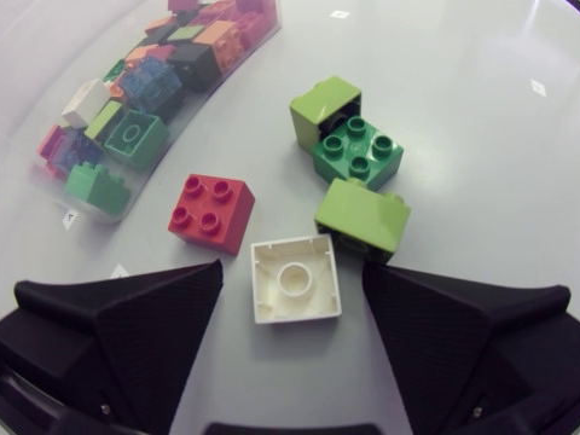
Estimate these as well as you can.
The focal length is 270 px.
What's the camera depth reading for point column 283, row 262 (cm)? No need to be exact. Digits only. 11
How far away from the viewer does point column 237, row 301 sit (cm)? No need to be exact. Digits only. 12
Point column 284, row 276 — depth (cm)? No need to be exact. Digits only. 10
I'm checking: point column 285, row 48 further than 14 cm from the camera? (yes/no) Yes.
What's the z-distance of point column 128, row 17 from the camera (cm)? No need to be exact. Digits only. 9
